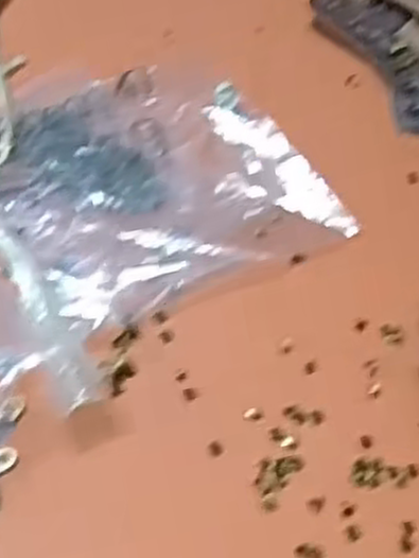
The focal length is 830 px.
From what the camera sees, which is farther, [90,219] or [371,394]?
[90,219]

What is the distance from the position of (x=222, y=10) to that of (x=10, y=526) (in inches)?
13.05

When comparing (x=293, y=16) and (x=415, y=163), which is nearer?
(x=415, y=163)

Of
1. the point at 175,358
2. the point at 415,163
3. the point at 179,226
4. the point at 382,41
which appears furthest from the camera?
the point at 382,41

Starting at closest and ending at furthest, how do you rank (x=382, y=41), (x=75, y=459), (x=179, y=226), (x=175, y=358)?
(x=75, y=459) → (x=175, y=358) → (x=179, y=226) → (x=382, y=41)

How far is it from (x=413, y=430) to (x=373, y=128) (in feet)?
0.60

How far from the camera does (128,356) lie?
0.35m

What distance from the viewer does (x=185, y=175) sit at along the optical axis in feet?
1.36

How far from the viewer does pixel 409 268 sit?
38.7 centimetres

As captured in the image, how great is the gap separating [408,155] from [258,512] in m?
0.22

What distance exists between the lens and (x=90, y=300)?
36.1cm

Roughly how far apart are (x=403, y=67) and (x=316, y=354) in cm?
20.1

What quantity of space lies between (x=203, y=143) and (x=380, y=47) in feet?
0.43

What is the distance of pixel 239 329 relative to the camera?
362mm

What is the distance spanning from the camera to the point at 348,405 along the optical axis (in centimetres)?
33.9

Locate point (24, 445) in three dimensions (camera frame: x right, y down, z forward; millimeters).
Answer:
(-72, 64, 314)

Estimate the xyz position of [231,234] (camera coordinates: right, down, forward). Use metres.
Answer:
(0.010, -0.019, 0.394)

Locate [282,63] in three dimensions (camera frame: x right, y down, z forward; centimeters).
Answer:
(3.8, -11.4, 48.4)

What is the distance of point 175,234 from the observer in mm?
390

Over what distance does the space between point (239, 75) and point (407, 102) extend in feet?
0.30

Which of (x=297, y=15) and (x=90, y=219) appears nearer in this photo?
(x=90, y=219)

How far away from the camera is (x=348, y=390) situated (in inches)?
13.58

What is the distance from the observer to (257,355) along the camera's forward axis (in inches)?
13.93
